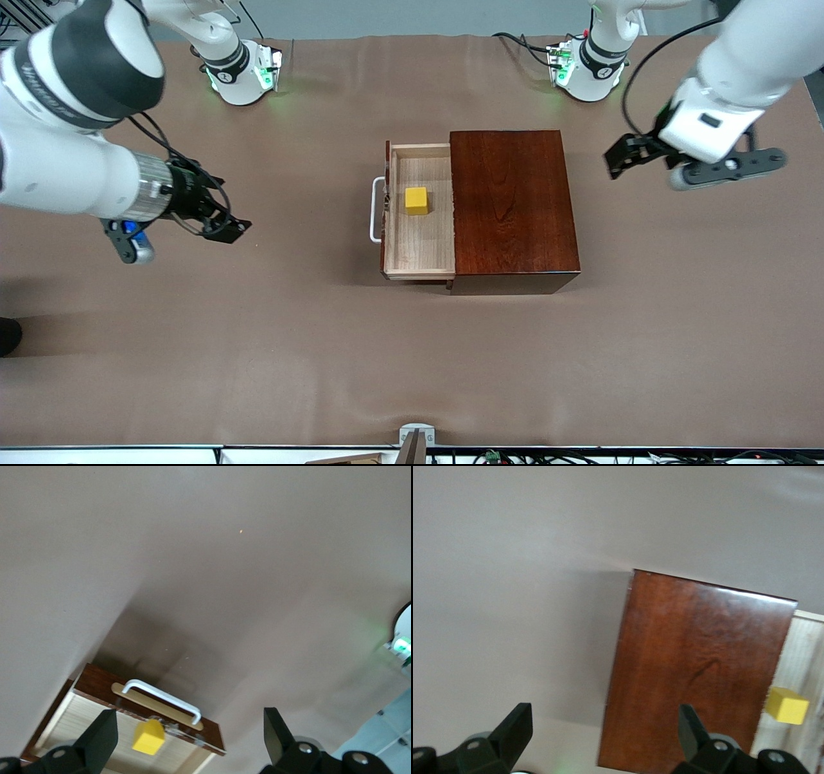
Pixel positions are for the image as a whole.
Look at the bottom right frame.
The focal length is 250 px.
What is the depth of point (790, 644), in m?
0.485
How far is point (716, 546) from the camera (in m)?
0.574
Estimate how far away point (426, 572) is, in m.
0.604
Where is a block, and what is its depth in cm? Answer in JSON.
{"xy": [788, 706], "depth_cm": 45.2}
